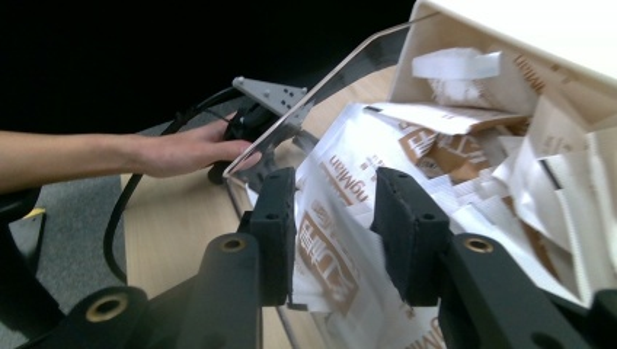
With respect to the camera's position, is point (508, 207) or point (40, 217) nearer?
point (508, 207)

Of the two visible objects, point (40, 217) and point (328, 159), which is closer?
point (328, 159)

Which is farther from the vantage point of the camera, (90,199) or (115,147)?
(90,199)

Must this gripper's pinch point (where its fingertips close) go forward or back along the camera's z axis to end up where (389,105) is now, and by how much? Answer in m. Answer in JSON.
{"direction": "forward", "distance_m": 0.038}

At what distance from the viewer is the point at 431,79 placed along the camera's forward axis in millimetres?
147

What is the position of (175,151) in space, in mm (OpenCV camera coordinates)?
(-138, -23, 330)

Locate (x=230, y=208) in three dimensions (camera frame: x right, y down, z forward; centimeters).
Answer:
(-9.7, 4.3, 39.6)

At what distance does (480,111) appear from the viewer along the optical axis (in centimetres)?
13.7

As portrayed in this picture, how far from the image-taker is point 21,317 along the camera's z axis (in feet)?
1.383

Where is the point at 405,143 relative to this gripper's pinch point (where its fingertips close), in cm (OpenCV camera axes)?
(3.1, -1.9, 1.8)

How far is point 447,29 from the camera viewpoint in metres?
0.140

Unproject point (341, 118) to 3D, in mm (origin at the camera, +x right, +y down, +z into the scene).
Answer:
(16, -27, 152)

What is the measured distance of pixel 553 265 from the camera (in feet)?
0.324

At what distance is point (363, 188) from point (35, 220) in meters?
1.711

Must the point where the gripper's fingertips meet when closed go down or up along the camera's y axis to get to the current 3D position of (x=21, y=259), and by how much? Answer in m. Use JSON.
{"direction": "down", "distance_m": 0.105}

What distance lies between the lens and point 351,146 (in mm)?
144

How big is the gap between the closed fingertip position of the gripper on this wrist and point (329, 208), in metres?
0.025

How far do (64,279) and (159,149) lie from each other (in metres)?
1.186

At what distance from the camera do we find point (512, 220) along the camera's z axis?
0.334 feet

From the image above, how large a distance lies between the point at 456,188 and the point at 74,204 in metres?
1.693

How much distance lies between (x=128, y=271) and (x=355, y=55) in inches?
13.60

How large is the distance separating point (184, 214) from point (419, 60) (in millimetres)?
341

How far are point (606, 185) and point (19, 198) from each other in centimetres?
45.9

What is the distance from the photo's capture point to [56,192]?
57.75 inches

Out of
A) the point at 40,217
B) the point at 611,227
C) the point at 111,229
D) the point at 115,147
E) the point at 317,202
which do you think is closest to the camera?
the point at 611,227

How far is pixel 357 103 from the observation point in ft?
0.498

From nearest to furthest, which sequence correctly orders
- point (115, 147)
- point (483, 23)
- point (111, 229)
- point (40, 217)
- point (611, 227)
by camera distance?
point (611, 227)
point (483, 23)
point (115, 147)
point (111, 229)
point (40, 217)
